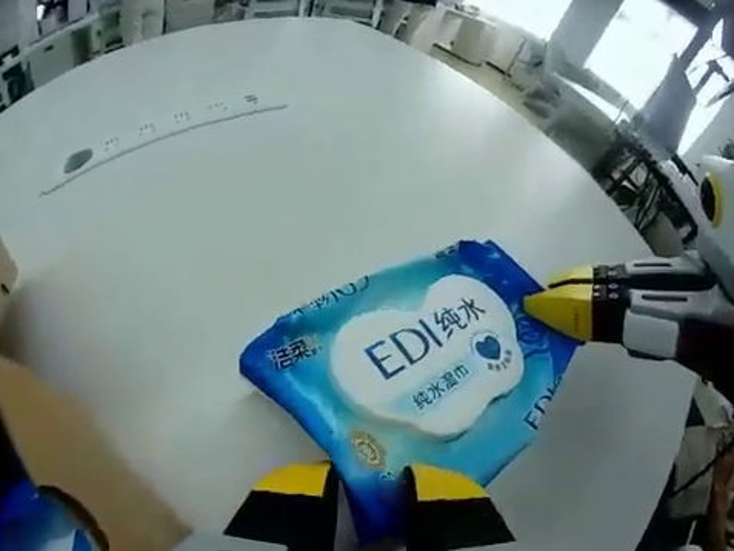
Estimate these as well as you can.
Which one's nearer, the point at (447, 143) or the point at (205, 447)?
Answer:
the point at (205, 447)
What's the distance from my viewpoint to the blue wipes pack at (416, 371)?
Answer:
about 14.0 centimeters
Which one is closer up, the point at (453, 200) or the point at (246, 277)?
Answer:
the point at (246, 277)
Quick sanity check: the white bench at (219, 207) more than 30 centimeters out from the camera? True or false?
Answer:
false
Distance of the point at (403, 293) from the lens?
Answer:
about 16.8 centimeters
Distance from the point at (447, 143) to the blue wipes pack at (416, 371)?
Answer:
about 30.2 centimeters
